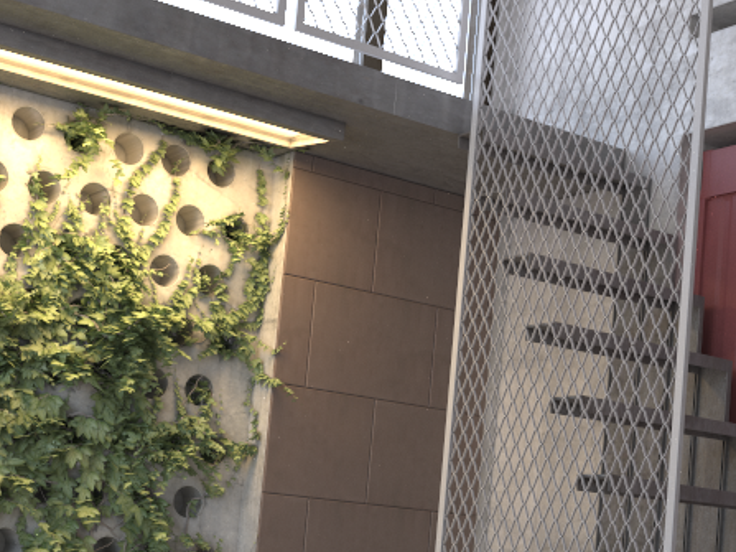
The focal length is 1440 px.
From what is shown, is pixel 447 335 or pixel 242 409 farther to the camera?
pixel 447 335

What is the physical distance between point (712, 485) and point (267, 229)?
238 centimetres

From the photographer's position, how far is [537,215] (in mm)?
6225

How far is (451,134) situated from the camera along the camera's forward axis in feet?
20.7

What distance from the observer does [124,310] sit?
631 cm

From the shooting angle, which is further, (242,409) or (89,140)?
(242,409)

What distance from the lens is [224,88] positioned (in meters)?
6.00

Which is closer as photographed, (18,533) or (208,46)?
(208,46)

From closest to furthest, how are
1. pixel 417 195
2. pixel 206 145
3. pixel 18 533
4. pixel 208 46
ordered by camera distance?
1. pixel 208 46
2. pixel 18 533
3. pixel 206 145
4. pixel 417 195

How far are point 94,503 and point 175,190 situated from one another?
145 centimetres

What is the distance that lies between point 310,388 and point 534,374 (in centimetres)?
116

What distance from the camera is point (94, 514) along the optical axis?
6.04 metres

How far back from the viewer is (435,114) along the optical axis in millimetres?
6233

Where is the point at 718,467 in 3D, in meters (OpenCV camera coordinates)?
(1.47, 0.80, 5.95)

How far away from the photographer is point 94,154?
644 cm

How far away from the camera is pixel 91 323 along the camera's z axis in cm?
622

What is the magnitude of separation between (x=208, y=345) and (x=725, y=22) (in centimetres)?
278

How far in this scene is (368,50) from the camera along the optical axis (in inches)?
239

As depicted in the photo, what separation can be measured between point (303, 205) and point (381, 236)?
44 cm

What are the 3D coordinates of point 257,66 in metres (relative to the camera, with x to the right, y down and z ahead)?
(-0.43, -0.81, 5.78)

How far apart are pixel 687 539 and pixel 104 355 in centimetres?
260

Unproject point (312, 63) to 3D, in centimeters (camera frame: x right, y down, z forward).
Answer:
(-22, -84, 592)

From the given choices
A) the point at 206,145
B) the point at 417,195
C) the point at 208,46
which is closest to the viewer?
the point at 208,46
